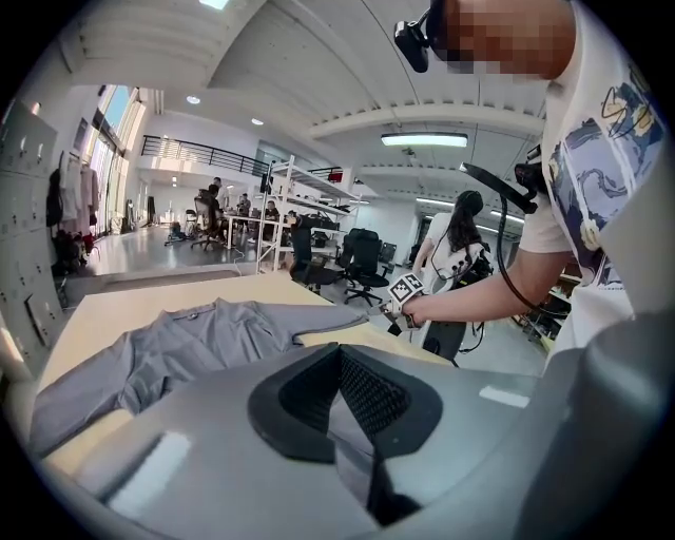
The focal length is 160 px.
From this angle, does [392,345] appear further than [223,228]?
No

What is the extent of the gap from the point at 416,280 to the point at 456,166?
358.3cm

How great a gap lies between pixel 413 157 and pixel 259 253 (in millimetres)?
3116

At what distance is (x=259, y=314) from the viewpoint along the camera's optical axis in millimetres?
492

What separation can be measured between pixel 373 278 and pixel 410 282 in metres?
2.02

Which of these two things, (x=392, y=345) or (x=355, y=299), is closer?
(x=392, y=345)

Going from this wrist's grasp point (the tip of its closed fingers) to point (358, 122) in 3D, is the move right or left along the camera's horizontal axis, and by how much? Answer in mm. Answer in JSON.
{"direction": "right", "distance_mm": 330}

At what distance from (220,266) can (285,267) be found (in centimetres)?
108.3

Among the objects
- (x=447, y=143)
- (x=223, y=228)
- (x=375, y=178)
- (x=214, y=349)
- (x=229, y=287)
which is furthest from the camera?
(x=375, y=178)

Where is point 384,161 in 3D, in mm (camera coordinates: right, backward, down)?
(1174, -3281, -2489)

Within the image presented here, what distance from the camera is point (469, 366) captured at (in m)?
1.31

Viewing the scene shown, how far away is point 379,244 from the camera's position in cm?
259.4

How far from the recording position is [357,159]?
11.410 feet

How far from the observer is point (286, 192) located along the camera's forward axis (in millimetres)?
2035

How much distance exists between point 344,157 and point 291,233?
2.66 meters

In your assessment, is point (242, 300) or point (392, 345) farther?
point (242, 300)

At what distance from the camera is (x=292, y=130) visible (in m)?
2.19

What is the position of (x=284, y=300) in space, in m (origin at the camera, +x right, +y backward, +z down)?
(-0.216, -0.653, 0.142)

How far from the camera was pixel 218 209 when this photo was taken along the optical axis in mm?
2644

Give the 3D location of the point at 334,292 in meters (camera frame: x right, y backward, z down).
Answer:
(0.000, -2.706, 0.446)

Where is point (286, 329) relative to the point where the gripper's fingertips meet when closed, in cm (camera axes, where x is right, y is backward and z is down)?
(-15.3, -33.9, 13.6)

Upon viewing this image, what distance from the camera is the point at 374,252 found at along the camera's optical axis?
8.463ft

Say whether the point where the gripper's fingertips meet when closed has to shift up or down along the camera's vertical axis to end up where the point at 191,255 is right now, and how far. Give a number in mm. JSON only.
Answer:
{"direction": "up", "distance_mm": 250}

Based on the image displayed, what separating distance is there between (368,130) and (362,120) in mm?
455

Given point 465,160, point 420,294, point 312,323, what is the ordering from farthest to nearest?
point 465,160 → point 312,323 → point 420,294

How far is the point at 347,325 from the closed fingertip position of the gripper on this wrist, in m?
0.48

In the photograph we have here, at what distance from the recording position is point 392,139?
5.944 ft
